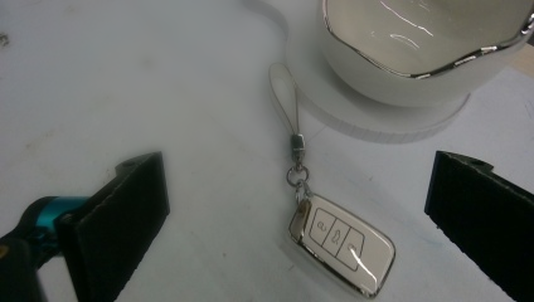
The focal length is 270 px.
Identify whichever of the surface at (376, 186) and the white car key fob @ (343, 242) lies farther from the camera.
The surface at (376, 186).

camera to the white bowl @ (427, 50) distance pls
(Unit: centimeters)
22.6 centimetres.

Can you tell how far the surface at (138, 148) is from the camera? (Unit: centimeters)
21.4 centimetres.

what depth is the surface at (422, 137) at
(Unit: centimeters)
21.7 centimetres.

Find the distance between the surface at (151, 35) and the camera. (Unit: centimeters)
27.7 centimetres.

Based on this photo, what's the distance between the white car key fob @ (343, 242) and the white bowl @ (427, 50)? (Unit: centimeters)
17.5 centimetres.

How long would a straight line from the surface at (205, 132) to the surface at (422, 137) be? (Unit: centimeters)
17.4 centimetres.

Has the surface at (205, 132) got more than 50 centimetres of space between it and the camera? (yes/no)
No.

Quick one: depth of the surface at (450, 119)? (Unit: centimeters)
21.7 centimetres.

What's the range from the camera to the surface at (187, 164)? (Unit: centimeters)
20.8 centimetres.

